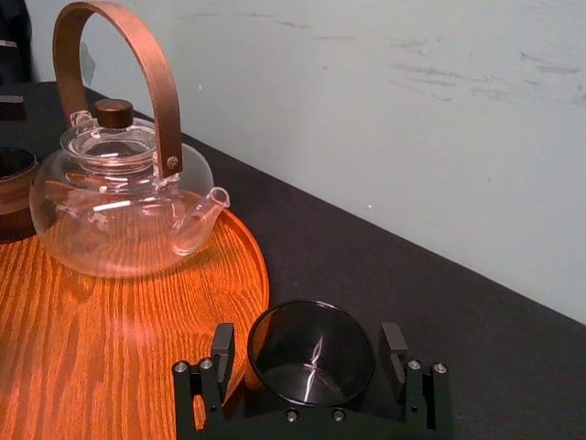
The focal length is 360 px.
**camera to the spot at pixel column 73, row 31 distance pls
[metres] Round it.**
0.26m.

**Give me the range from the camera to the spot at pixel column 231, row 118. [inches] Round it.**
20in.

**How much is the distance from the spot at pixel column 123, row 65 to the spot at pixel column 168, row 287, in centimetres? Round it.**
52cm.

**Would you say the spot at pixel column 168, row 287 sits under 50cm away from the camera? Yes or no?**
Yes.

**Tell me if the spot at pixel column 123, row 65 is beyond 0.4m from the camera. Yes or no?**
Yes.

